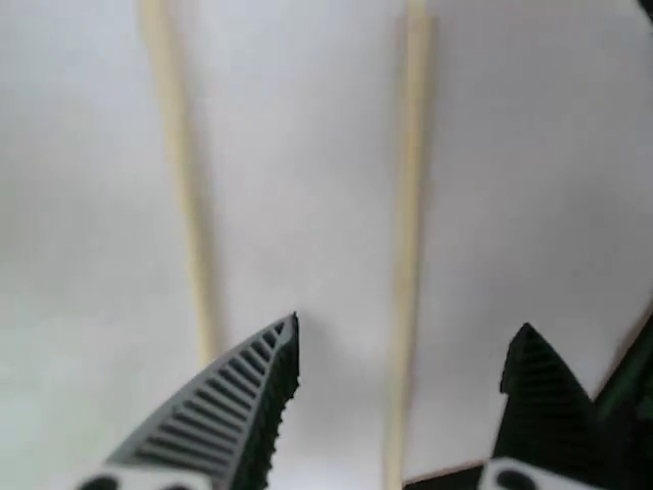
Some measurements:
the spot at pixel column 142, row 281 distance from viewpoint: 12 cm
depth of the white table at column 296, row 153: 10 cm
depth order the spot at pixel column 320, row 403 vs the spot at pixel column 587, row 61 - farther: the spot at pixel column 320, row 403
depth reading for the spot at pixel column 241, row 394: 10 cm
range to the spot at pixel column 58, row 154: 10 cm
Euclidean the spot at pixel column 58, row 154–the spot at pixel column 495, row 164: 10 cm
